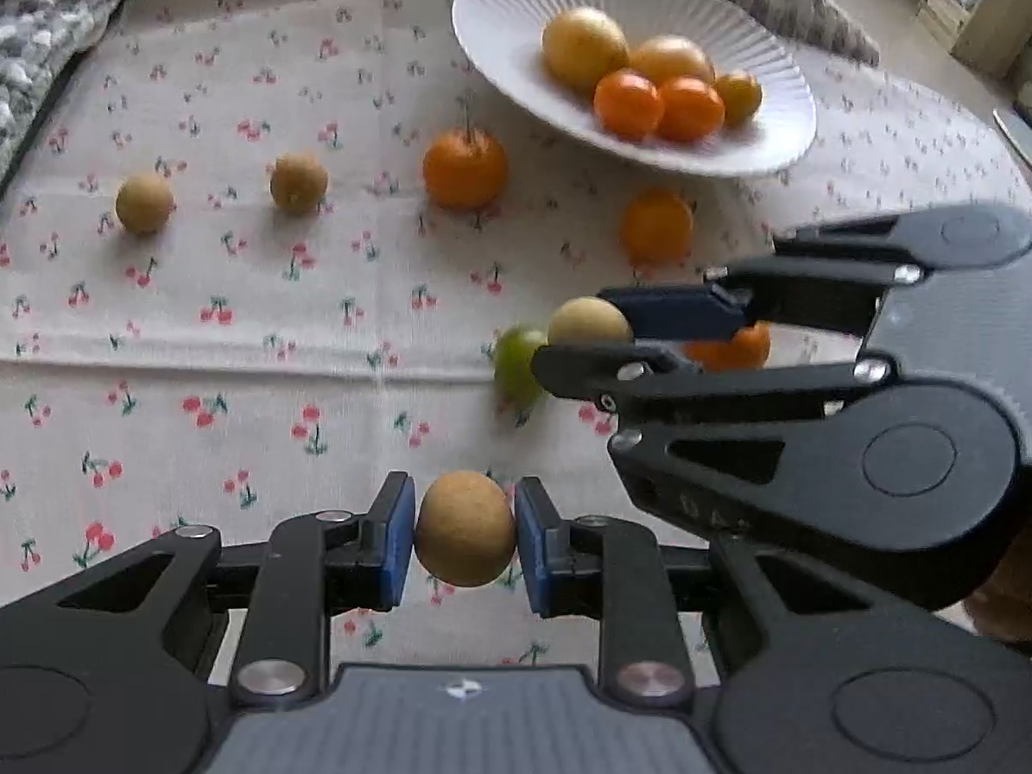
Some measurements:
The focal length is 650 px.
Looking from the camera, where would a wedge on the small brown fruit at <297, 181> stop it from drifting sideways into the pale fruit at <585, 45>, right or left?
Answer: right
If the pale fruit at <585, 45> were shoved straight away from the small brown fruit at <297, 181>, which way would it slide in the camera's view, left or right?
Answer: right
